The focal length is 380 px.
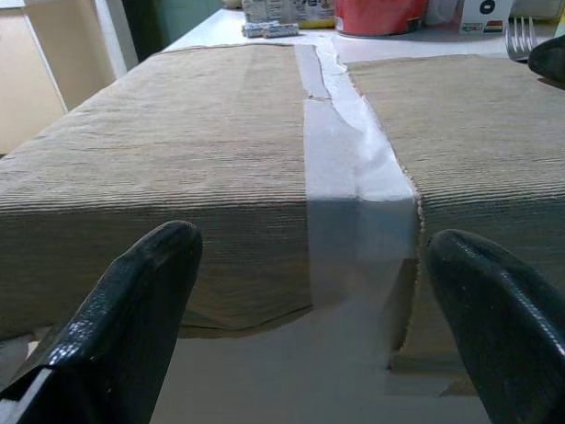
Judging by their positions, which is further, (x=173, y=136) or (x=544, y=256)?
(x=173, y=136)

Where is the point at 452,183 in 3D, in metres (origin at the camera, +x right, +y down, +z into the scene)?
(0.074, -0.012, 0.161)

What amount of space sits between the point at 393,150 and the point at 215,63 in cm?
24.4

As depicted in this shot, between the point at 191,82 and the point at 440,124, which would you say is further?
the point at 191,82

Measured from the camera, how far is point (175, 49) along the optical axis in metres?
0.447

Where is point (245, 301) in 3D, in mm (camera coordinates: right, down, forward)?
(-19, 47, 195)

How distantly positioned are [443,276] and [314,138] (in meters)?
0.134

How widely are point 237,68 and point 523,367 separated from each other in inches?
13.33

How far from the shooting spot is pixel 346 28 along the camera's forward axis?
45.0 centimetres

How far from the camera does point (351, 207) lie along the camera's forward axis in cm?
16.0

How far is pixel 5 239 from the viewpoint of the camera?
177mm

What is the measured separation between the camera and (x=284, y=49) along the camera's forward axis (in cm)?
40.6

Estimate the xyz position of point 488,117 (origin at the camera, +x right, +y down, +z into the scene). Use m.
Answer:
(0.121, -0.056, 0.218)

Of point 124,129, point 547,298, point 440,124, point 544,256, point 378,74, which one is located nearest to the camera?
point 547,298

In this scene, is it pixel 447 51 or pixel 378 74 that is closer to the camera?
pixel 378 74

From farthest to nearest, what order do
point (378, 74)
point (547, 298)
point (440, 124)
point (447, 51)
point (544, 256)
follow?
point (447, 51), point (378, 74), point (440, 124), point (544, 256), point (547, 298)

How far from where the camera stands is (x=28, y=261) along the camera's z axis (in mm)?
184

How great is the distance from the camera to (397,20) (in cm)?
42.5

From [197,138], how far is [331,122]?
0.080 m

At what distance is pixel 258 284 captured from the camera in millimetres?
188

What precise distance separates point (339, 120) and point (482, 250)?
162mm

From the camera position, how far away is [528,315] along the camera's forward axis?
2.48 inches

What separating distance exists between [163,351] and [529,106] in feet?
0.821
